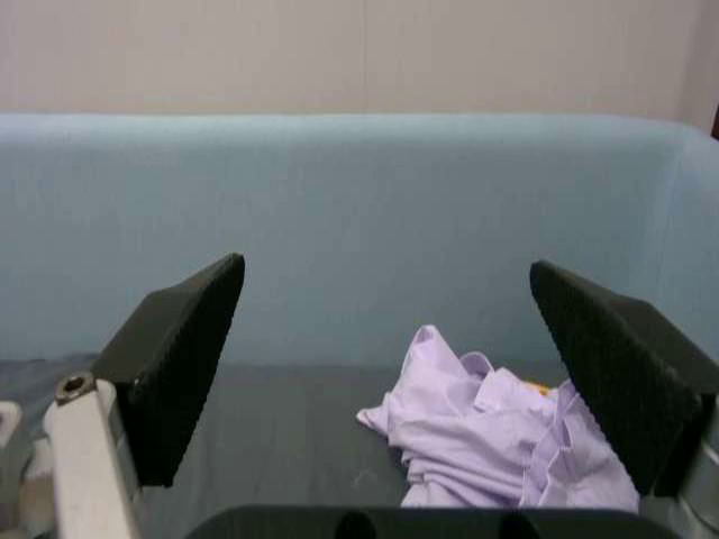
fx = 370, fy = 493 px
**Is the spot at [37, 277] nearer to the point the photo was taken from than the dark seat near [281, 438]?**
no

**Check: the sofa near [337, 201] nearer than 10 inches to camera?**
no

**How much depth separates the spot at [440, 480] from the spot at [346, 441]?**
4.4 inches

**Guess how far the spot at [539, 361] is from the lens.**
30.6 inches

